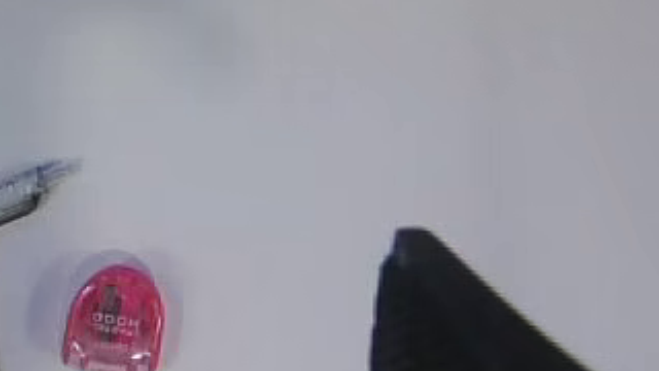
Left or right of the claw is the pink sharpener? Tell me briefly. left
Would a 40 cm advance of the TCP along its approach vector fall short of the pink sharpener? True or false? false
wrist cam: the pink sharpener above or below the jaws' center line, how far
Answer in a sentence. Shift 17.4 cm down to line up.
